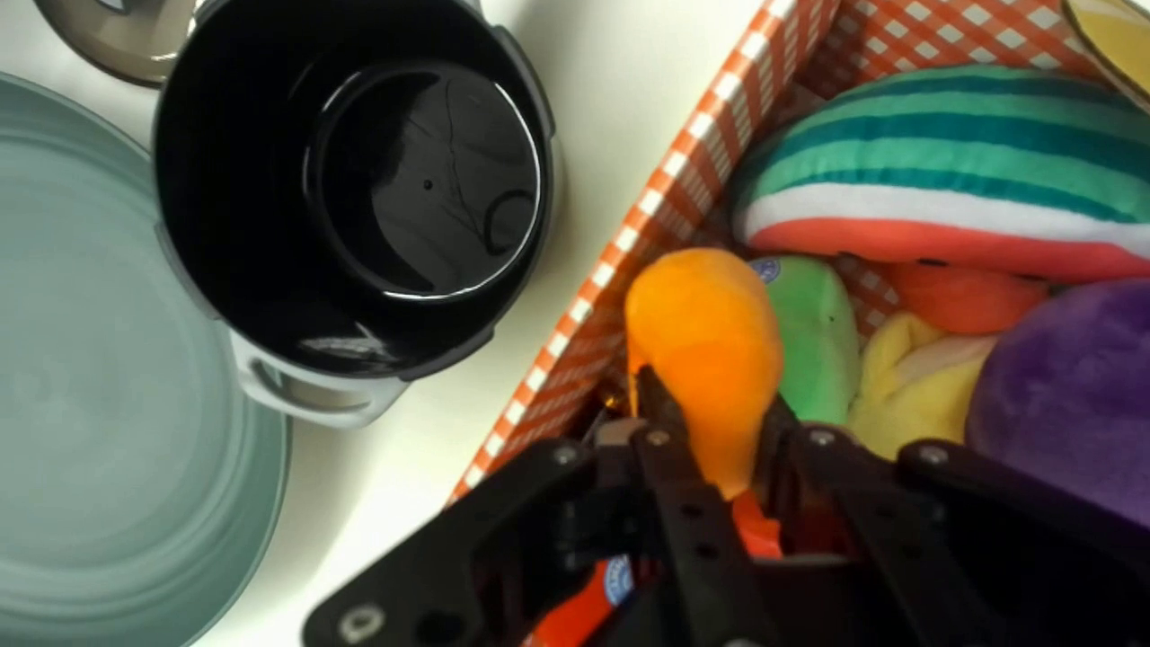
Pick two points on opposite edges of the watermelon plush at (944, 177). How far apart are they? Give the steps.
Actual size ≈ 5.2 cm
Edges: (936, 262), (956, 66)
Size in pixels = √((956 − 936)² + (262 − 66)²) = 197 px
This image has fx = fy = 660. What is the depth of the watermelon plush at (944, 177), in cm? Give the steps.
Distance = focal length × actual size ÷ size in pixels = 660 × 5.2 ÷ 197 = 17.4 cm
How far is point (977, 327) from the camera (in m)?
0.21
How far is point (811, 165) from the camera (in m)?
0.18
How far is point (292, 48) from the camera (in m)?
0.21
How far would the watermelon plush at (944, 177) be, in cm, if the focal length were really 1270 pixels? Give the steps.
Distance = focal length × actual size ÷ size in pixels = 1270 × 5.2 ÷ 197 = 33.5 cm
